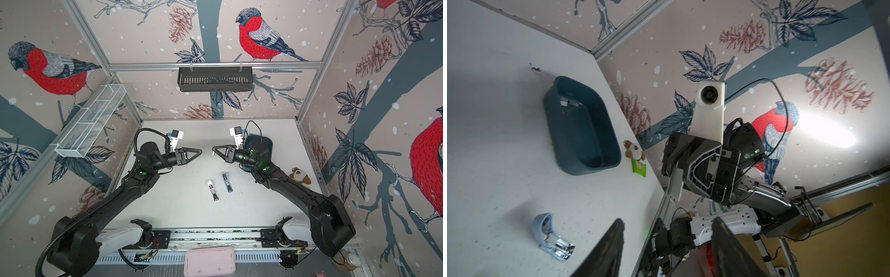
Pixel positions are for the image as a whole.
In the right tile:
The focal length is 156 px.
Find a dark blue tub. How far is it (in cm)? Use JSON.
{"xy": [549, 107], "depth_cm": 36.7}
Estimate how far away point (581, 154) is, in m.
0.423
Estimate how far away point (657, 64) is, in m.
0.717
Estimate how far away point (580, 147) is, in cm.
43.0
